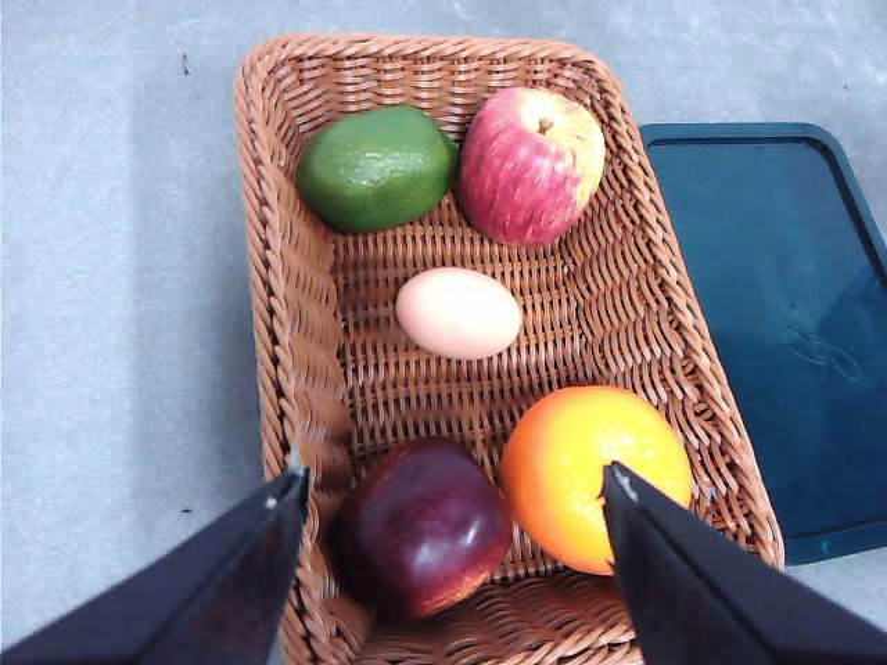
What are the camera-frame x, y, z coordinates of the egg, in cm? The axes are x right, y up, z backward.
(-0.2, 0.9, -28.6)
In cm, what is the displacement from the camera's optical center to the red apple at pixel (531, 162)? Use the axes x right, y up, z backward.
(3.2, 7.8, -28.9)
